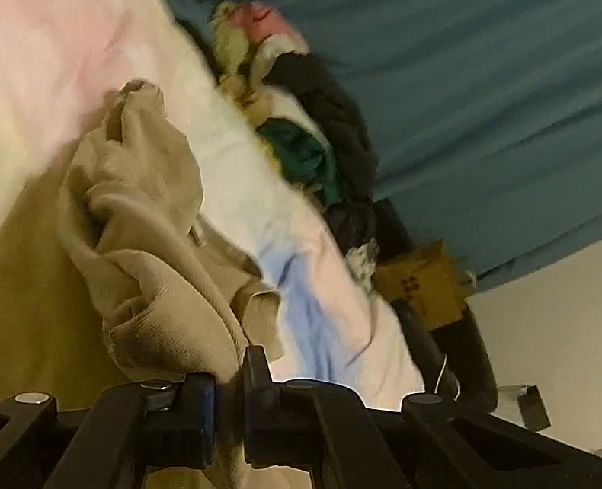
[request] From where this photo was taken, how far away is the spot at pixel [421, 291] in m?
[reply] 1.92
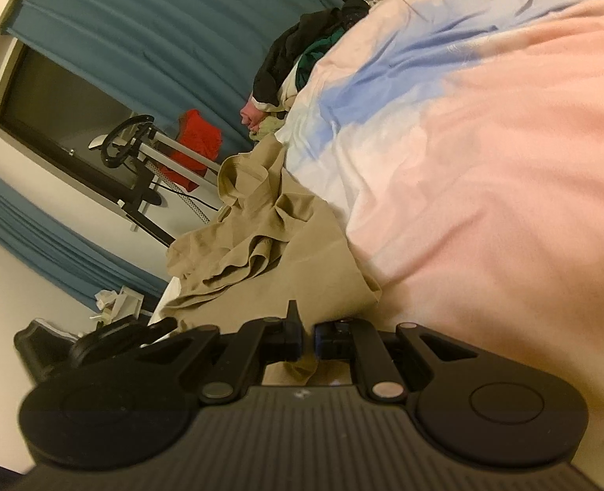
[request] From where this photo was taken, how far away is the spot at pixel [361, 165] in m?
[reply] 0.23
